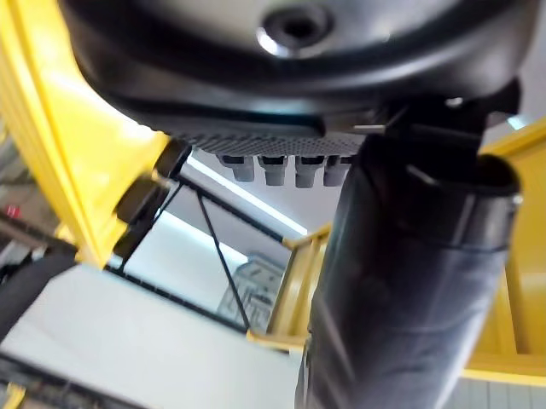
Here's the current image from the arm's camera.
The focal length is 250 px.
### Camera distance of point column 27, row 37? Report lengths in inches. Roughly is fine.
Roughly 6 in.

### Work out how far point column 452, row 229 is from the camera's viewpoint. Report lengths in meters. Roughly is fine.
That's 0.04 m.

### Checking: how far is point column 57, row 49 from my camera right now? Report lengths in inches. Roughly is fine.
Approximately 8 in.

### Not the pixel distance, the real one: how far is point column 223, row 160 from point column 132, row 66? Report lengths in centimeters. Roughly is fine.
roughly 6 cm

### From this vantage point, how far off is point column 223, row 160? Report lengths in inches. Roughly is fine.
The camera is 4 in from point column 223, row 160.

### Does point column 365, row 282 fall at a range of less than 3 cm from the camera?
No.

